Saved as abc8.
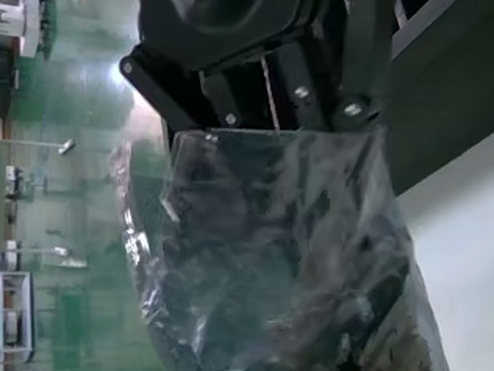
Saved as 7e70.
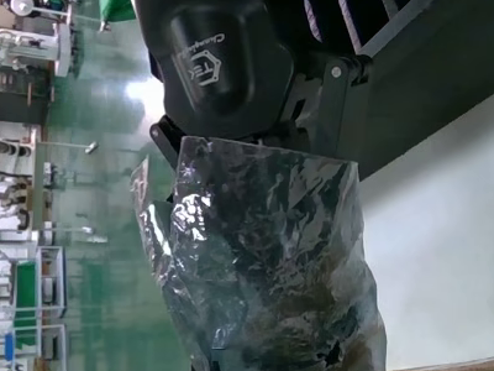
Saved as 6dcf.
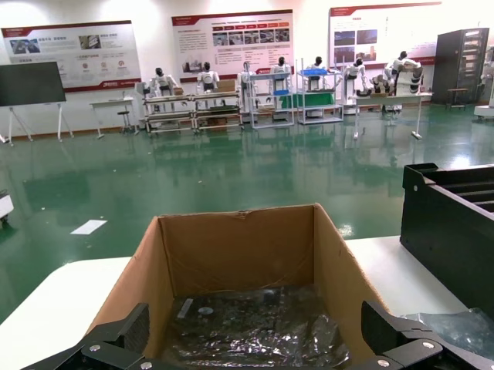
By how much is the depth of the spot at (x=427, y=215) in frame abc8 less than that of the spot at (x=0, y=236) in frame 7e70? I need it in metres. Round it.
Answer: 5.8 meters
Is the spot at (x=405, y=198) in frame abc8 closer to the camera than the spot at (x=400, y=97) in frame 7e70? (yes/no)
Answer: No
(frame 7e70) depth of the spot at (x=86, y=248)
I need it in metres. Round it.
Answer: About 5.5 meters
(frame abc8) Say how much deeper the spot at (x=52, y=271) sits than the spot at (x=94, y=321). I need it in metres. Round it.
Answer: About 1.3 meters
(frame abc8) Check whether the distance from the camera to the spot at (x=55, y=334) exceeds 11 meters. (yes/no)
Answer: No
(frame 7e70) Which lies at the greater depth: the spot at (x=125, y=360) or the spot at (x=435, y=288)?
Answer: The spot at (x=125, y=360)
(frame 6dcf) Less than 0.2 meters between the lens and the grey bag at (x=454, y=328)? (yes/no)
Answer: No
